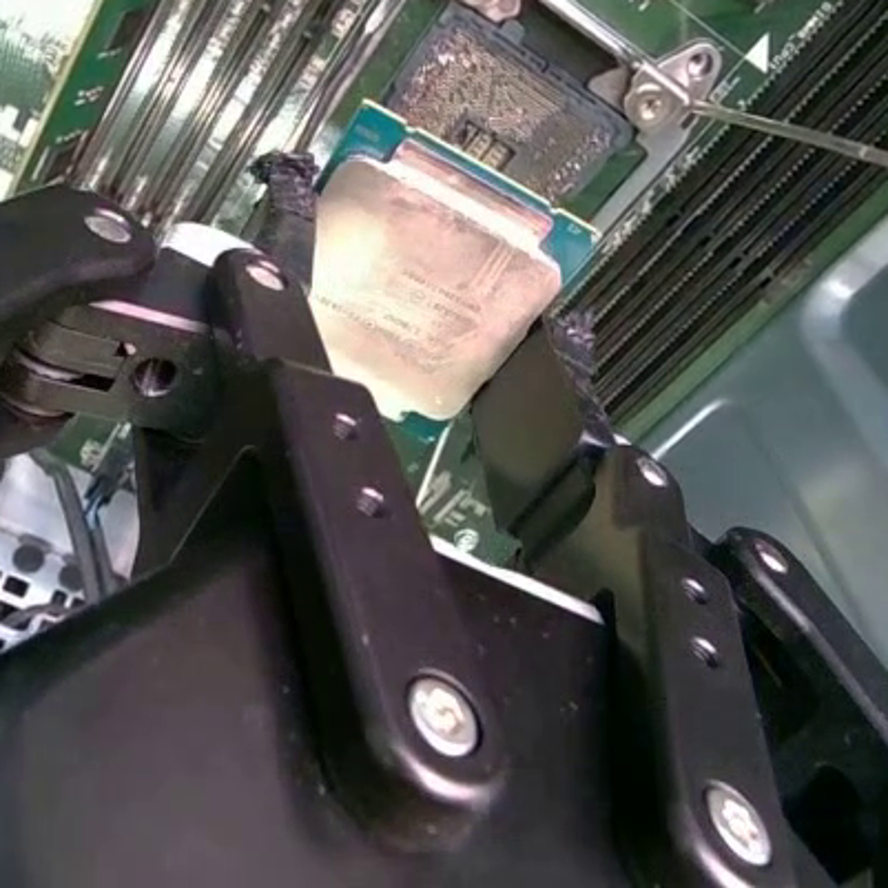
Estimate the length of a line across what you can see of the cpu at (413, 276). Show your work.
True size ≈ 4.0 cm
Endpoints: (318, 222), (522, 339)
Size in the image = √((522 - 318)² + (339 - 222)²) = 235 px
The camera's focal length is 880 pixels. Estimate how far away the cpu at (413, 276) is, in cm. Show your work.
Distance from the camera = focal length · true size / size in the image = 880 · 4.0 / 235 = 15.0 cm
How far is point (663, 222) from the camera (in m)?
0.210
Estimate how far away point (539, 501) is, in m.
0.131
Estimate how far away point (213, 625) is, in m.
0.067
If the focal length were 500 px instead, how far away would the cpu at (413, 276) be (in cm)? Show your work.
Distance from the camera = focal length · true size / size in the image = 500 · 4.0 / 235 = 8.5 cm
